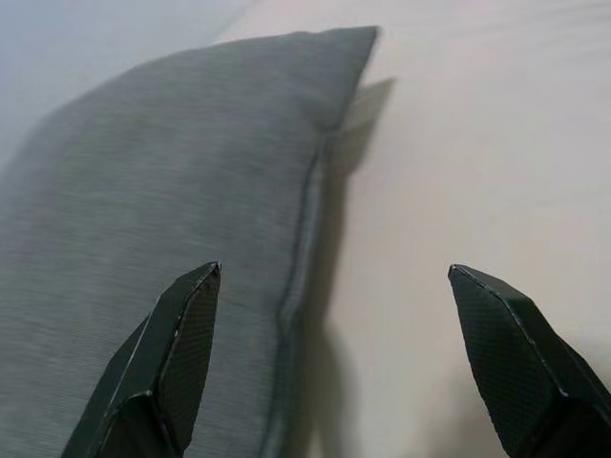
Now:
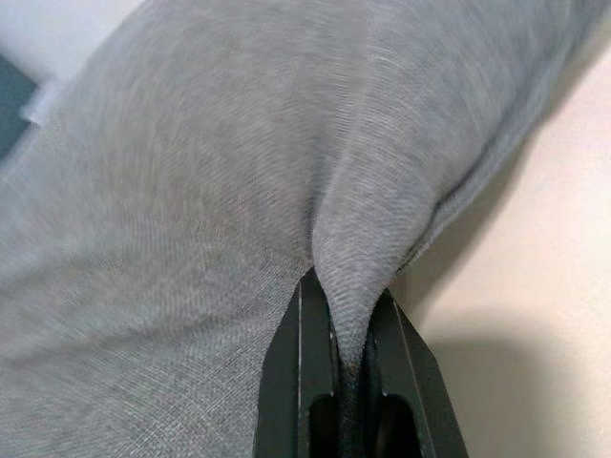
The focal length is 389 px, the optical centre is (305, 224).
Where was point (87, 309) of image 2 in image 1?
out of view
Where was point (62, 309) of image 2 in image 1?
out of view
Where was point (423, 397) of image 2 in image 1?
on the gripper
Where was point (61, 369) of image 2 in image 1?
out of view
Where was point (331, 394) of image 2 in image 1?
on the gripper
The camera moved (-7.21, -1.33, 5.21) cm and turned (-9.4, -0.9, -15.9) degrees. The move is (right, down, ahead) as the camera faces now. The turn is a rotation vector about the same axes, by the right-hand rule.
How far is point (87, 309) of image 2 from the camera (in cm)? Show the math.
Match in image 1: out of view, so can't triangulate
Estimated depth ~ 10.7 cm
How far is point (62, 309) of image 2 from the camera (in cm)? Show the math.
Match in image 1: out of view, so can't triangulate
Estimated depth ~ 11.0 cm
